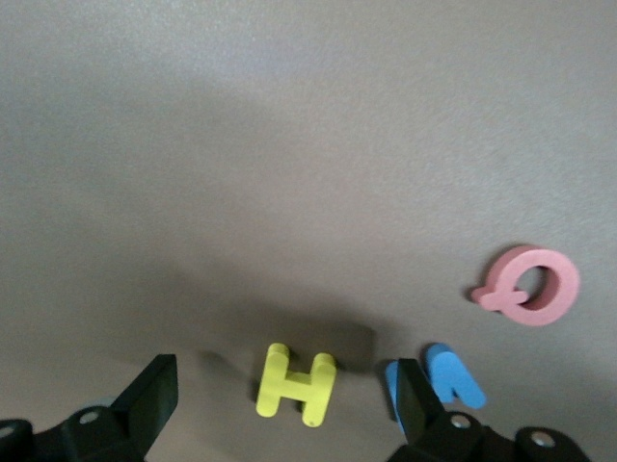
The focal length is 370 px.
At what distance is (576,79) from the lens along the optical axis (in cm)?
13.7

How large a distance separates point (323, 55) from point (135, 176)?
86mm

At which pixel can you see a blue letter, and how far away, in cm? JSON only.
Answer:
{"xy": [442, 377], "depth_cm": 15.7}

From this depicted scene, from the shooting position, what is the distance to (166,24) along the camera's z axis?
134 mm

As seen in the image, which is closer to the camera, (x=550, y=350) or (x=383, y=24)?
(x=383, y=24)

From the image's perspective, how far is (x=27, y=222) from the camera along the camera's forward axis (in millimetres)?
150

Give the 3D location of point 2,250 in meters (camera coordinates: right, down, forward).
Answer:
(-0.128, 0.006, 0.153)

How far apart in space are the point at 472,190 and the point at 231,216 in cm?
9.6

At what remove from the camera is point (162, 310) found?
0.16 metres

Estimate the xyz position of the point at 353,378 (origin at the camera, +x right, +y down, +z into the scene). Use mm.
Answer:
(18, 64, 165)

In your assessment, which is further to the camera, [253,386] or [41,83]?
[253,386]

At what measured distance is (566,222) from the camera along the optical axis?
0.15 m

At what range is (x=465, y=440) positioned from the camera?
0.10m

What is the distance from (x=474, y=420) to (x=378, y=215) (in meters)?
0.08

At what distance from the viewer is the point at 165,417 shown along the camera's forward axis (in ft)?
0.46

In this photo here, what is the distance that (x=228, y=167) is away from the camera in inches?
5.71

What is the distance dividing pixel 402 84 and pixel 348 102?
21 mm
